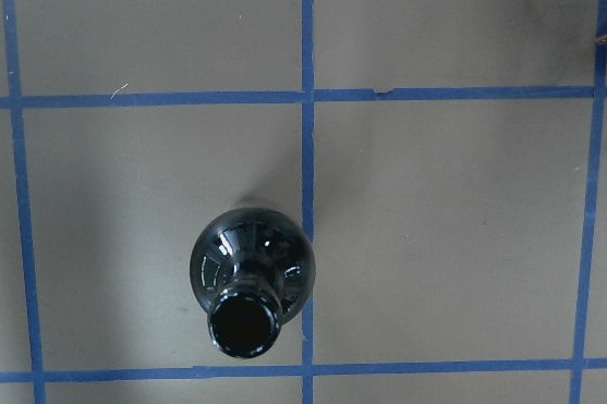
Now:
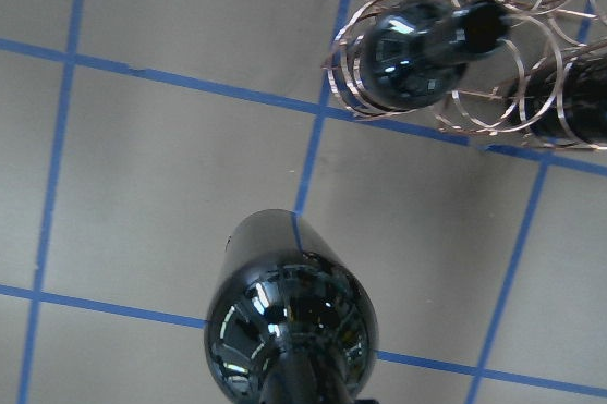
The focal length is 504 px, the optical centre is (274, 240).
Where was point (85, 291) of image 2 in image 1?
[358, 357]
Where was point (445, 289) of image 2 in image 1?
out of view
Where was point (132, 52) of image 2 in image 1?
[376, 74]
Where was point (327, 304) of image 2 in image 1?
moved
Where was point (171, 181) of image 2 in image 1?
[439, 210]
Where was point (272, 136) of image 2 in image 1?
[548, 134]
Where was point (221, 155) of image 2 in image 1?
[492, 168]
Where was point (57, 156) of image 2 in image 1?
[307, 209]
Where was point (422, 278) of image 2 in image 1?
out of view
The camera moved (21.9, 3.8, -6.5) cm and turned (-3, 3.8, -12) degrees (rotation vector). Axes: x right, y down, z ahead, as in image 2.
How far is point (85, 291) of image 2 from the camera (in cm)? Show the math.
In image 1: (358, 357)
Lens distortion: small
Without the rotation = (358, 357) rotated by (3, -3.8, 12) degrees = (301, 340)
Parallax in x = 301 - 85 = 216 px
Pixels from centre = 301 - 274 = 27 px
Depth = (focal length × move right - pixels from centre × move ahead) / parallax = (504 × 21.9 - 27 × (-6.5)) / 216 = (11037.6 - (-175.5)) / 216 = 11213.1 / 216 = 51.9 cm
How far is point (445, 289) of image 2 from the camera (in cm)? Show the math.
In image 1: out of view, so can't triangulate
Depth by eye ≈ 53.9 cm
